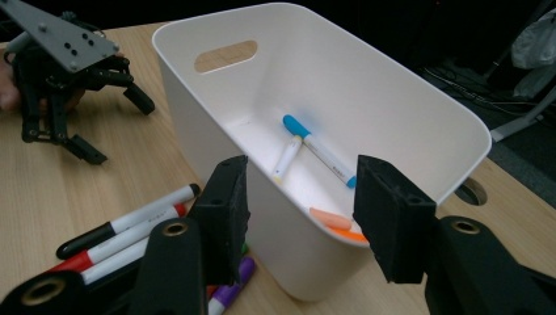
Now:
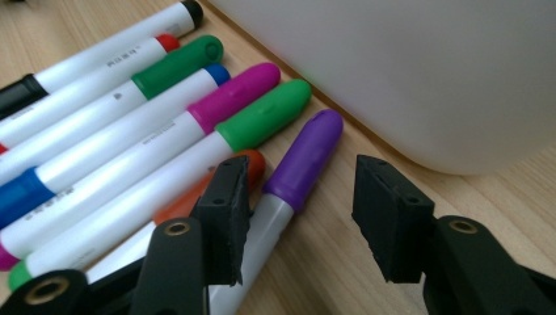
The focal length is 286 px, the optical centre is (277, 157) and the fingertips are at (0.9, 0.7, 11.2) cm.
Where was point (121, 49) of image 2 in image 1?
[155, 212]
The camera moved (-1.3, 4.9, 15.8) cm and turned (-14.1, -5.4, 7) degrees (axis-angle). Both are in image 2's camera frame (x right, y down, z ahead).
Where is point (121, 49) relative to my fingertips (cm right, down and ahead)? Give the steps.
Same point in image 1: (155, 212)
Lens distortion: small
With the camera's turn undone = (155, 212) rotated by (14.1, 5.4, -7) degrees = (191, 152)
Disparity in y = 152 - 49 = 103 px
Pixels from centre = 152 - 157 = -5 px
Depth = (focal length * move down - pixels from centre * move ahead) / disparity = (286 * 4.9 - (-5) * 15.8) / 103 = (1401.4 - (-79)) / 103 = 1480.4 / 103 = 14.4 cm
Right of the camera = (x - centre x) * depth / focal length = (121 - 277) * 14.4 / 286 = -7.9 cm
Down from the camera = (y - centre y) * depth / focal length = (49 - 157) * 14.4 / 286 = -5.4 cm
From the fingertips = (right, down, depth) - fingertips = (-7.9, -5.4, 14.4) - (0.9, 0.7, 11.2) = (-8.8, -6.1, 3.2) cm
Between the fingers? no
